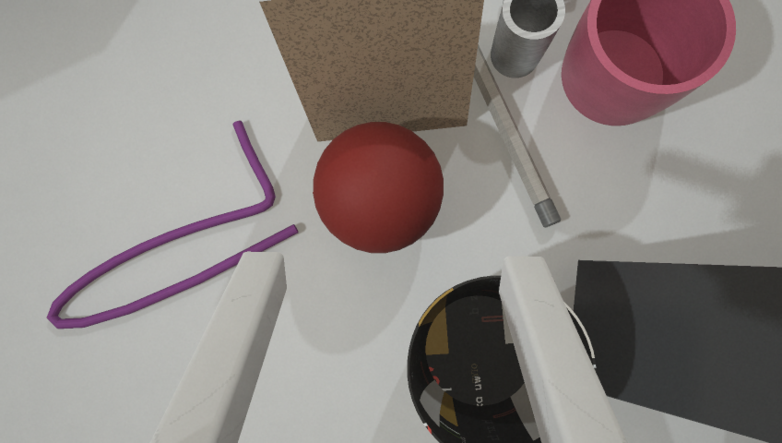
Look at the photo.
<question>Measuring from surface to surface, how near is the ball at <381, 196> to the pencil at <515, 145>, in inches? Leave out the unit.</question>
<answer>2</answer>
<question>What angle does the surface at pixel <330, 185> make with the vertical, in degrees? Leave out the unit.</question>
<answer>52</answer>
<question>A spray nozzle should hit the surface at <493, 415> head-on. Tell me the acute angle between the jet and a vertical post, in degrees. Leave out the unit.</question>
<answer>78</answer>
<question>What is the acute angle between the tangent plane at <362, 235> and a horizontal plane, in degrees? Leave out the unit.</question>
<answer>56</answer>
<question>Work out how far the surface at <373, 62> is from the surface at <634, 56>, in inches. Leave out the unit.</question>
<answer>6</answer>
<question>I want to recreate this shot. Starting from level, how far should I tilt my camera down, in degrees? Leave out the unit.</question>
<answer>82</answer>
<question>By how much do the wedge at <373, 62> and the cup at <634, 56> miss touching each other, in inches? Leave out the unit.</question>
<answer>2</answer>
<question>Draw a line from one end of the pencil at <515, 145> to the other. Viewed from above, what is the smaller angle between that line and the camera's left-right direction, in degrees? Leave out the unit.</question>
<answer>67</answer>
